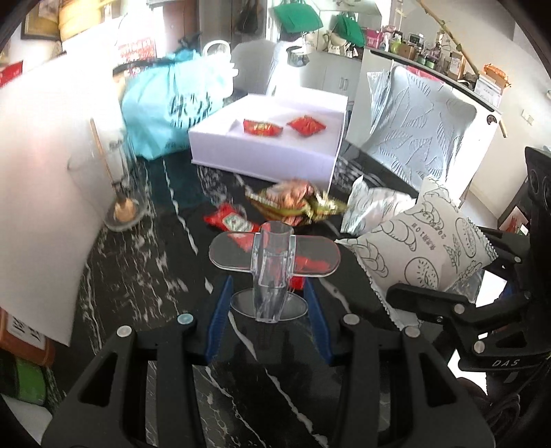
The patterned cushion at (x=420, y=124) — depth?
The patterned cushion at (x=420, y=124) is at a depth of 66.7 centimeters.
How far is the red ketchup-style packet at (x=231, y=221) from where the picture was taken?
The depth of the red ketchup-style packet at (x=231, y=221) is 24.1 centimeters.
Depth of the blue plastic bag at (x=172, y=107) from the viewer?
Relative to the camera, the blue plastic bag at (x=172, y=107) sits at a depth of 26.8 centimeters.
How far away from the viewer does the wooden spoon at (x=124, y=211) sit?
In camera coordinates, the wooden spoon at (x=124, y=211) has a depth of 21.7 centimeters.
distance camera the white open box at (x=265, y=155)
The photo places the white open box at (x=265, y=155) at a depth of 27.5 centimeters.
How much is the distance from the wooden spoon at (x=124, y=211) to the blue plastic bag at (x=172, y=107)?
A straight line from the wooden spoon at (x=124, y=211) to the blue plastic bag at (x=172, y=107) would be 17.3 centimeters long.
